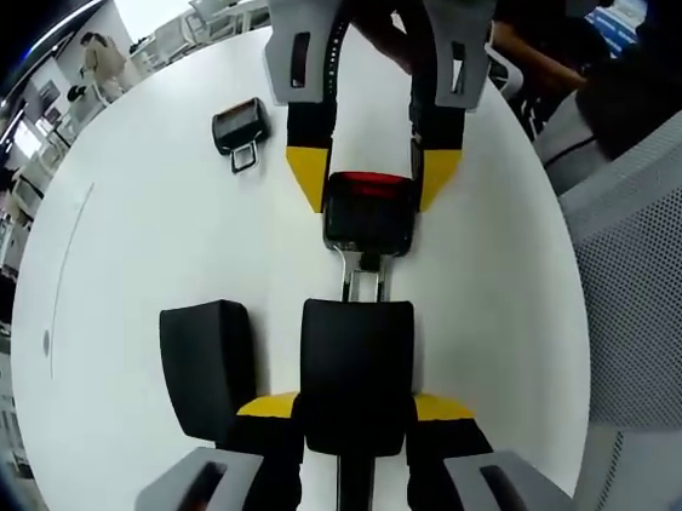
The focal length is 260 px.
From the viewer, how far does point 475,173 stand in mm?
176

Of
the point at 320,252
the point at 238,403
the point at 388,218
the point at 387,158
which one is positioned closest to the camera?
the point at 238,403

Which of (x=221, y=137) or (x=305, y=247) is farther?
(x=221, y=137)

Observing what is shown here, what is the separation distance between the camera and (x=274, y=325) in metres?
0.147

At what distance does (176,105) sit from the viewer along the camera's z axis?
275mm

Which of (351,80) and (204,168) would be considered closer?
(204,168)

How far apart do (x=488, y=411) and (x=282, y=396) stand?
0.120 metres

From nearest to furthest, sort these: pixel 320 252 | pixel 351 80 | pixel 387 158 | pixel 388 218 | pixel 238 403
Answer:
pixel 238 403 → pixel 388 218 → pixel 320 252 → pixel 387 158 → pixel 351 80

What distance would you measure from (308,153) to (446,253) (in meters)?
0.103

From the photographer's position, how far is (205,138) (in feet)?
0.736

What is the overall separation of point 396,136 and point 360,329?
16.3cm

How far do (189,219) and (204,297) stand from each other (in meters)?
0.071

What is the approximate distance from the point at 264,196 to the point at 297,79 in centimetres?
9.8

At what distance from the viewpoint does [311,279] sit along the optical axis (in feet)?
0.512

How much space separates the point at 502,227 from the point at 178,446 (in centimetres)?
28.4

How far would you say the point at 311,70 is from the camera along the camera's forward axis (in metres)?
0.096

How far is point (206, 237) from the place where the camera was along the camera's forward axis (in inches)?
6.93

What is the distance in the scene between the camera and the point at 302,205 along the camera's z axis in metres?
0.177

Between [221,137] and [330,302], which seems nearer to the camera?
[330,302]

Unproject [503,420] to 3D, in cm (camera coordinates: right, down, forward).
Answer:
(9.9, 10.0, 11.0)

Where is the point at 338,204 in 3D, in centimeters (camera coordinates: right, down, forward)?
(-0.1, -2.9, 14.4)

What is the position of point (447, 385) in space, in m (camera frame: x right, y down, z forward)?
(0.061, 0.074, 0.124)

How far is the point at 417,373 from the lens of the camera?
129mm
